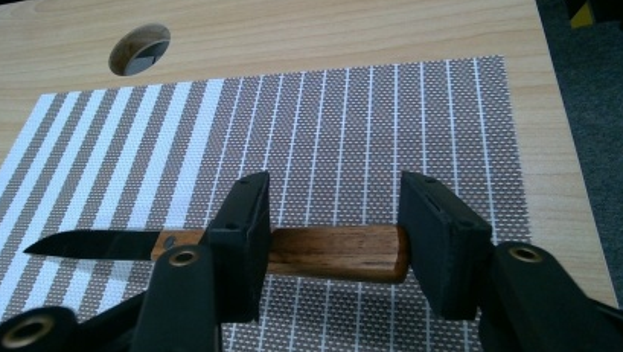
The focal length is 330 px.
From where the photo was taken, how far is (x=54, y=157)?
208mm

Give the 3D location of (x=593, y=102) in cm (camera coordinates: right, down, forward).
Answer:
(69.4, -18.0, 81.7)

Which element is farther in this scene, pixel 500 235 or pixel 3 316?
pixel 3 316

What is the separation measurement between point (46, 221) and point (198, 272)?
0.179m

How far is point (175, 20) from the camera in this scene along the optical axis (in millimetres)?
241

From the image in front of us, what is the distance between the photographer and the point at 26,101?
0.788 ft

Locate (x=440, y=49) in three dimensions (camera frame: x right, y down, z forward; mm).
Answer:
(68, -67, 175)

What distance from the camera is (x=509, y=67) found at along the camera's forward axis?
16.1 cm

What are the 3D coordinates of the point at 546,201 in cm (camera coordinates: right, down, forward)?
(9.3, 1.0, 13.2)

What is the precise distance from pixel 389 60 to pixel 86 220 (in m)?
0.188

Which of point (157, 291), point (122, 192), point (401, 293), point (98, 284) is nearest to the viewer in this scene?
point (157, 291)

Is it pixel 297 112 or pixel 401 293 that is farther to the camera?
pixel 297 112

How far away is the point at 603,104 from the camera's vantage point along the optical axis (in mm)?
809

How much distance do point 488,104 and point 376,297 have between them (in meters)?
0.103

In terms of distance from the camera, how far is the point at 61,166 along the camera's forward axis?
203mm

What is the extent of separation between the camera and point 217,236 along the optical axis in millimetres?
72

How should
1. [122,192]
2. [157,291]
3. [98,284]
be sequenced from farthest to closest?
1. [122,192]
2. [98,284]
3. [157,291]

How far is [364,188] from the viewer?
0.151 metres

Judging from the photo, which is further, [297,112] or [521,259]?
[297,112]

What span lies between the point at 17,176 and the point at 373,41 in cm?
23.7

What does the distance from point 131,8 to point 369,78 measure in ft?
0.693

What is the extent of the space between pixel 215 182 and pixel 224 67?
0.080 metres

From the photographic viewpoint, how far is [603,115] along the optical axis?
2.619 ft
